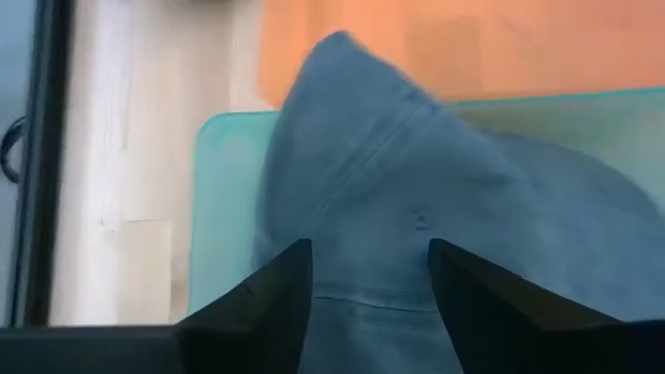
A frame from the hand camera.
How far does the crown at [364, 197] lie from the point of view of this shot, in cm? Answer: 14.3
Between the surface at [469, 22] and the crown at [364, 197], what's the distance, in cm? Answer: 17.0
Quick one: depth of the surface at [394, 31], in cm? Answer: 24.4
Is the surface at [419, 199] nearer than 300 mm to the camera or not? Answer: Yes
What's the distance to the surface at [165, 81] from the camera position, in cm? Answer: 27.8
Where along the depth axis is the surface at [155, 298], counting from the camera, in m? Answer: 0.258
